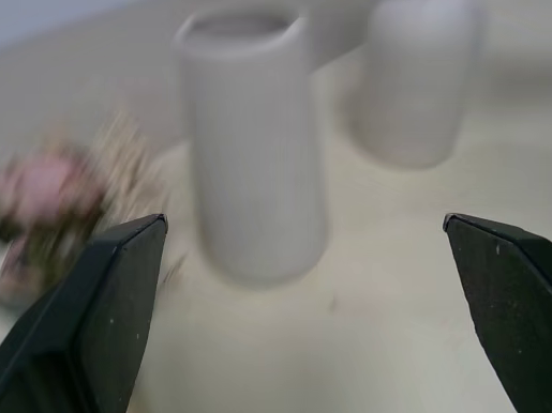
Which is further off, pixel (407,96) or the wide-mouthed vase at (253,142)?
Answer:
It's pixel (407,96).
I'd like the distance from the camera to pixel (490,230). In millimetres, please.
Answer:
About 87 millimeters.
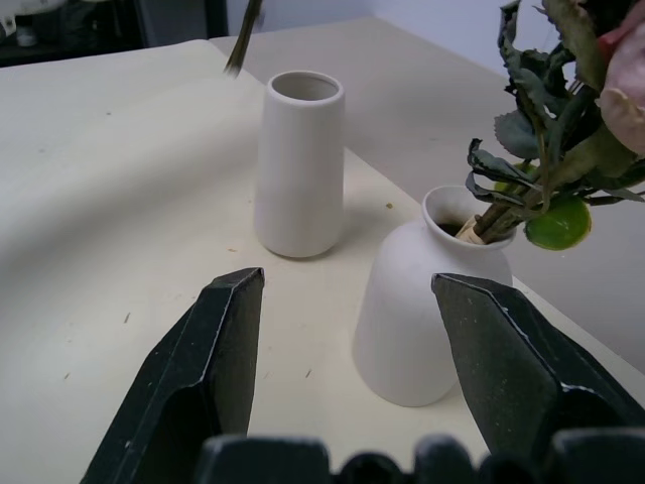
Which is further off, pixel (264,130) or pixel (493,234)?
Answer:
It's pixel (264,130).
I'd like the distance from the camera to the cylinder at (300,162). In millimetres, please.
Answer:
About 282 millimeters.
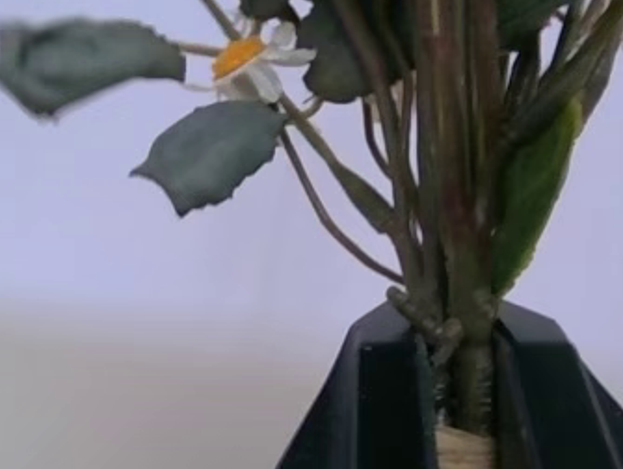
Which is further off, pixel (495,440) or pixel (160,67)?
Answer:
It's pixel (160,67).
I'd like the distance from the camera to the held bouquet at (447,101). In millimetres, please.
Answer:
About 85 millimeters.
